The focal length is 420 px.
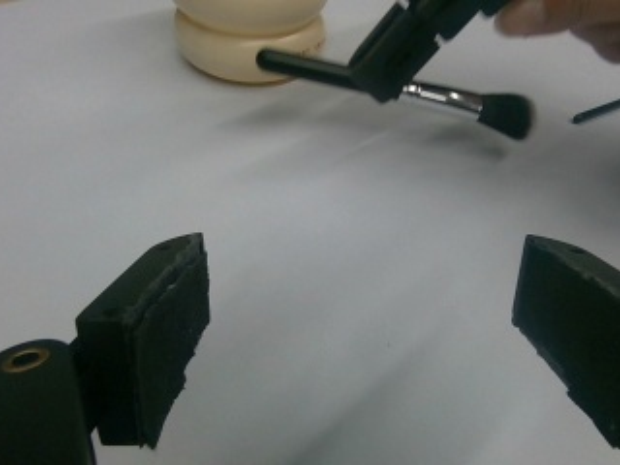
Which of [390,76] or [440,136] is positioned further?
[440,136]

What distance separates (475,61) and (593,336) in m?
0.311

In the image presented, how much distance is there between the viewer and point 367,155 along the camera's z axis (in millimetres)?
244

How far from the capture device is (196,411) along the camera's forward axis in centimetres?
14.7

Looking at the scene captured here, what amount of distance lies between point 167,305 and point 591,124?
31.7 centimetres

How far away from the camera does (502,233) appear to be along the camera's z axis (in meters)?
0.213

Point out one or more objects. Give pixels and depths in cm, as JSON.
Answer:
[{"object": "brush", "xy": [444, 97], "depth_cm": 22.7}]

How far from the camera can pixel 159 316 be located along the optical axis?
73 millimetres

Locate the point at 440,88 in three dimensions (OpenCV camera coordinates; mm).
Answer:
(72, -80, 228)

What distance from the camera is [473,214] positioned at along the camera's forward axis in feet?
0.722

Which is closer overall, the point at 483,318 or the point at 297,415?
the point at 297,415

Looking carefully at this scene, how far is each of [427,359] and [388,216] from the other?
7.7 centimetres

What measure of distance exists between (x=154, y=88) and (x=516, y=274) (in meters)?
0.238

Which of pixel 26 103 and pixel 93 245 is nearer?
pixel 93 245

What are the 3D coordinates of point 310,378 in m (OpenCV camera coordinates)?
(0.001, 0.055, 0.157)

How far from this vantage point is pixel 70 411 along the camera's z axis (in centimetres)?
5.3

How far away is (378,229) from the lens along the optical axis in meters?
0.208

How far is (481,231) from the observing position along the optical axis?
21.2cm
